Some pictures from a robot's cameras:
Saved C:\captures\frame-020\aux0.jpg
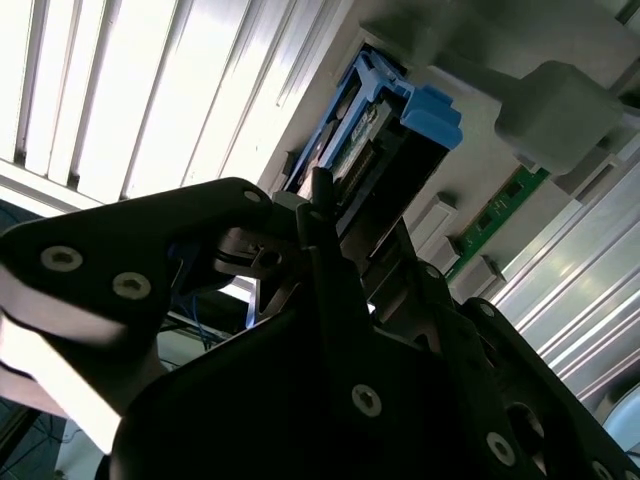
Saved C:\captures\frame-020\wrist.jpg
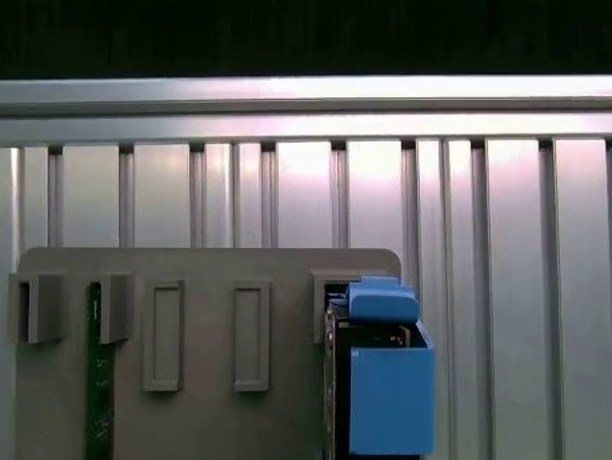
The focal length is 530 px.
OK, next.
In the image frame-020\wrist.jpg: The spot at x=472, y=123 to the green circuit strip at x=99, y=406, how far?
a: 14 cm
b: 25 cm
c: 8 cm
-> b
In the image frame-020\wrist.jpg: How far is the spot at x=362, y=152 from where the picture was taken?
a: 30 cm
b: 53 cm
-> a
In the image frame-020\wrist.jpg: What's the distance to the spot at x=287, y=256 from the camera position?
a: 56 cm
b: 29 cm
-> b
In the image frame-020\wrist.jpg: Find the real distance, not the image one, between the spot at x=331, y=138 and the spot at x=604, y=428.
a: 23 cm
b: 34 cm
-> a
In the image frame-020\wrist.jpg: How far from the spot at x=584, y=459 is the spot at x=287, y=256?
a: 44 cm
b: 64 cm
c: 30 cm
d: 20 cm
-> d
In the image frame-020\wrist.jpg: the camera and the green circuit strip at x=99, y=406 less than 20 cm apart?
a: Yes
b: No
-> b
